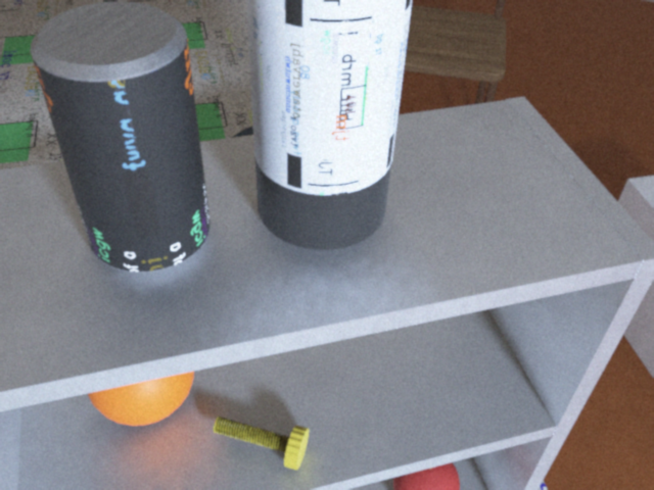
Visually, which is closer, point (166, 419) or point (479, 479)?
point (166, 419)

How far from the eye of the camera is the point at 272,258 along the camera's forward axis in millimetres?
365

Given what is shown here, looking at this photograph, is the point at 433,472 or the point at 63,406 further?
the point at 433,472

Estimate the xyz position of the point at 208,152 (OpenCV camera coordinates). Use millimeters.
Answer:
(-76, -59, 431)

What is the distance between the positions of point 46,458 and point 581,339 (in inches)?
14.75

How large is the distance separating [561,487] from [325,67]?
5.133 ft

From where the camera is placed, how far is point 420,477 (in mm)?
594

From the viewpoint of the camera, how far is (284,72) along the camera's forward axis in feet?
0.98

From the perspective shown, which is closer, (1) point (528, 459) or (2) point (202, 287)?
(2) point (202, 287)

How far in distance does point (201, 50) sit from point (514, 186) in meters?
0.97

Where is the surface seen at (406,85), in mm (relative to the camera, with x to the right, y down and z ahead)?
(339, -684, 2869)

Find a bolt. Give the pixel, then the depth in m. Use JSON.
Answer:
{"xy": [268, 439], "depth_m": 0.461}

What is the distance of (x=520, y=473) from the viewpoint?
1.869 ft

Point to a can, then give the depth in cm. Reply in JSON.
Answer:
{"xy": [127, 131], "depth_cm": 28.9}

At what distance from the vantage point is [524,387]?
1.705 ft

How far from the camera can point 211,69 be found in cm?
120.8

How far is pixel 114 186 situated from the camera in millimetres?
308

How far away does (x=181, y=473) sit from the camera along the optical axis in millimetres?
461

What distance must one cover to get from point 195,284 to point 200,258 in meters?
0.02
